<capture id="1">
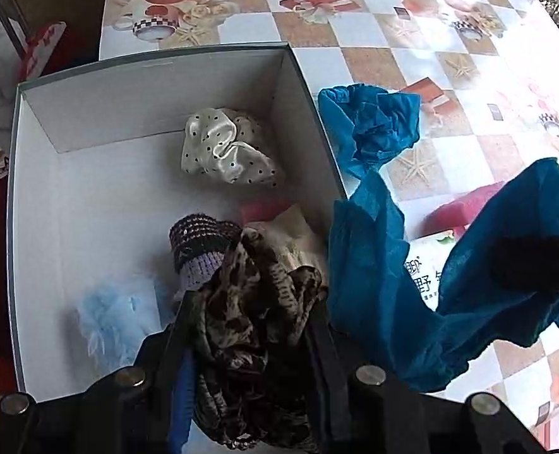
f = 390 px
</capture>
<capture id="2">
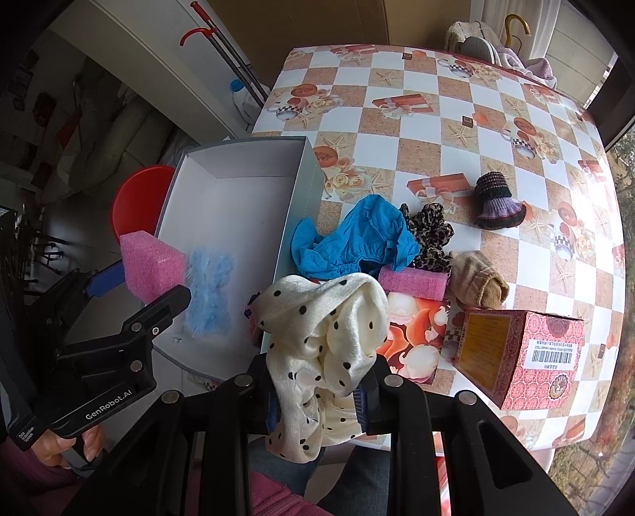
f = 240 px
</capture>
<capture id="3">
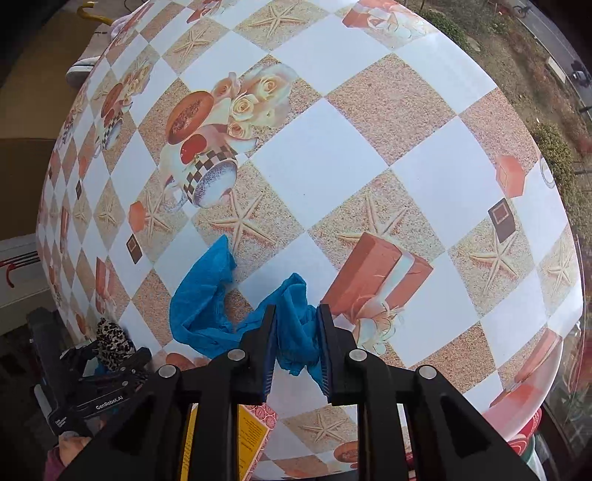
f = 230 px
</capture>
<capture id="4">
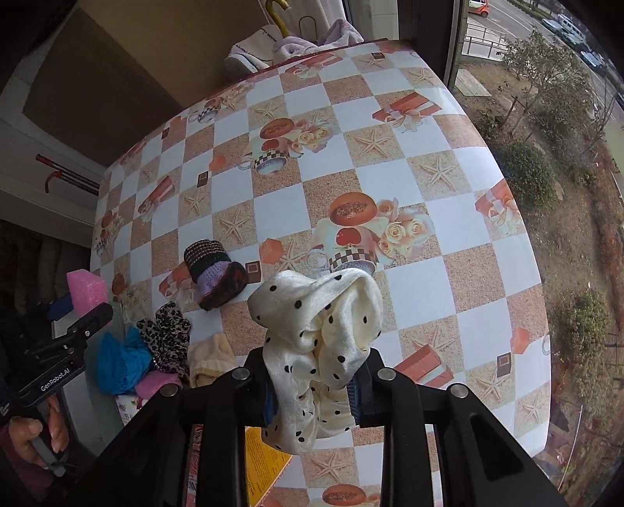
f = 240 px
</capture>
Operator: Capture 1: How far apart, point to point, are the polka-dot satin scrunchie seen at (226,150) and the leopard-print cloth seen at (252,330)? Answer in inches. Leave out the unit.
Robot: 8.0
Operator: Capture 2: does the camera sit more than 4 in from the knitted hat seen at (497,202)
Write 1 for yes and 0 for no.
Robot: 1
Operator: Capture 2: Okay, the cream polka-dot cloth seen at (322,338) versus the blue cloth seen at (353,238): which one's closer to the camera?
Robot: cream polka-dot cloth
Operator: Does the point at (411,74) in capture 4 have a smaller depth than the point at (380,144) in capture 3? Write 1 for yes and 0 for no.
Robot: 0
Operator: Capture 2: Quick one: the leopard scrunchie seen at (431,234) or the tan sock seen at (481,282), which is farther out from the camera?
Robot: leopard scrunchie
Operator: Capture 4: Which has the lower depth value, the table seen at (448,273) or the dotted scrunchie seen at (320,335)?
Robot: dotted scrunchie
